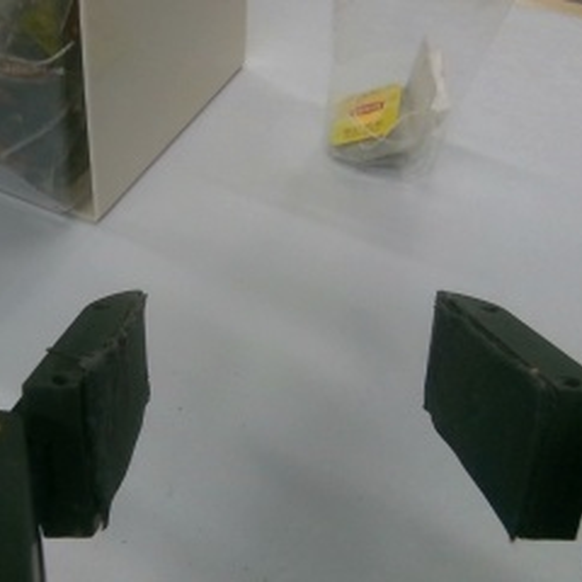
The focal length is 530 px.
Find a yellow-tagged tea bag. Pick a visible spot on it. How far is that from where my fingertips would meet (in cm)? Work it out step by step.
Where the fingertips would meet: at (280, 321), depth ≈ 11.2 cm
Yellow-tagged tea bag: at (386, 115), depth ≈ 19.1 cm
Ahead = object depth − fingertip depth = 19.1 − 11.2 = 7.9 cm
Right of the fingertips ≈ 4.5 cm
Down from the fingertips ≈ -7.0 cm
Straight-line distance = √(ahead² + right² + down²) = √(7.9² + 4.5² + (-7.0)²) = 11.5 cm
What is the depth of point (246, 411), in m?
0.15
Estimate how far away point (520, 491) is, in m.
0.07
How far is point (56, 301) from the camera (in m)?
0.17
